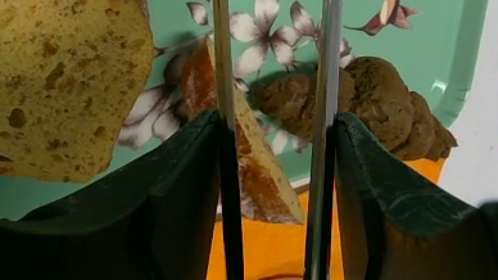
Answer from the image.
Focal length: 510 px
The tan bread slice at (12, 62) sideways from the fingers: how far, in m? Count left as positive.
0.090
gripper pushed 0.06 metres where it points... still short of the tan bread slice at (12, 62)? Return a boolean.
False
